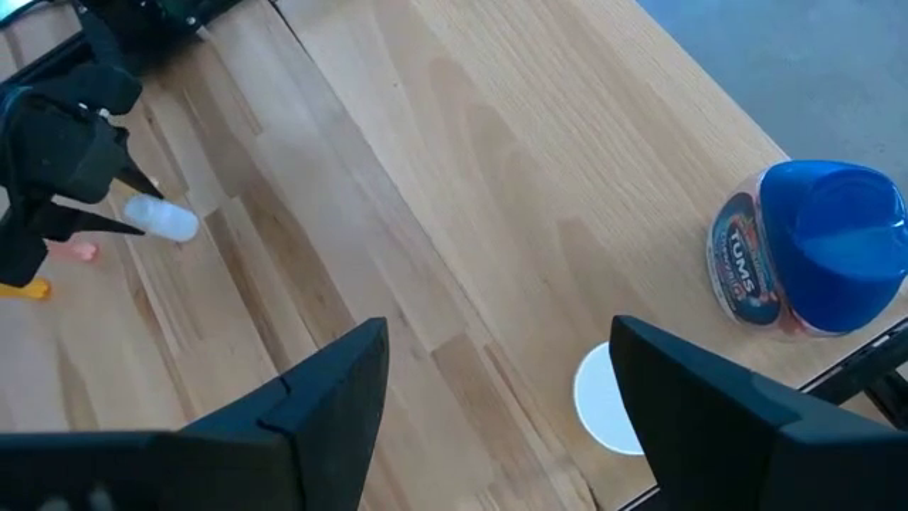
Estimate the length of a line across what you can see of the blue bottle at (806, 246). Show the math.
Physical span ~ 6.9 cm
Endpoints: (803, 334), (810, 160)
Span in pixels = sqrt((810 - 803)**2 + (334 - 160)**2) = 174 px
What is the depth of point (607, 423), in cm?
18.3
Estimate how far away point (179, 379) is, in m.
0.443
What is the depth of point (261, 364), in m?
0.435
